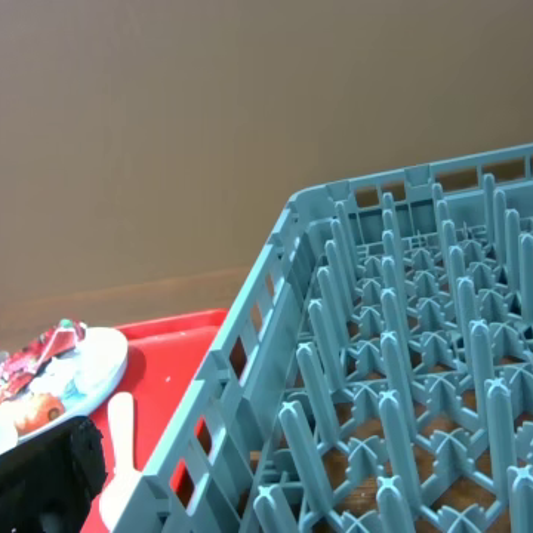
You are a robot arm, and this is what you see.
**Question:** how far to the spoon at (x=117, y=437) from the fingertips
A rough figure will do.
**Answer:** 364 mm

